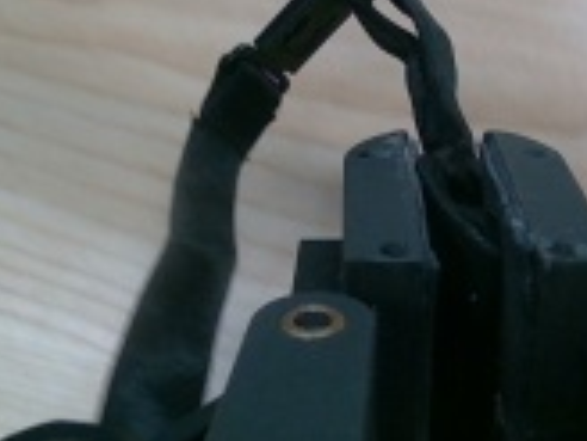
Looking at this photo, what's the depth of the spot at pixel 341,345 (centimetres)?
7.0
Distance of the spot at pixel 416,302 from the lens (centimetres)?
7.8
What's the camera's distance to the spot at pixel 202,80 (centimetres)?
18.3
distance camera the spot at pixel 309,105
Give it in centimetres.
17.2
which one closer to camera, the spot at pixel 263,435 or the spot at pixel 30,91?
spot at pixel 263,435
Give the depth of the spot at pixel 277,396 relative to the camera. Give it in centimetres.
6.4
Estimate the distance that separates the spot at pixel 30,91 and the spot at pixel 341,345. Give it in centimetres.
14.3
